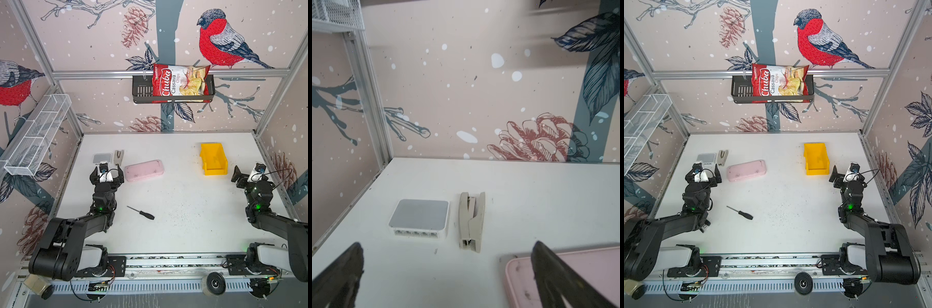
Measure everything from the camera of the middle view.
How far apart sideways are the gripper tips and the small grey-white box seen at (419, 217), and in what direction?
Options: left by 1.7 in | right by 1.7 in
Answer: left by 1.7 in
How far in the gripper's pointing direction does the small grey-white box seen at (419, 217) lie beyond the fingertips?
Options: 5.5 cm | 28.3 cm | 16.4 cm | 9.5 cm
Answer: 16.4 cm
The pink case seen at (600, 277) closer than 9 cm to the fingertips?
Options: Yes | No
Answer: No
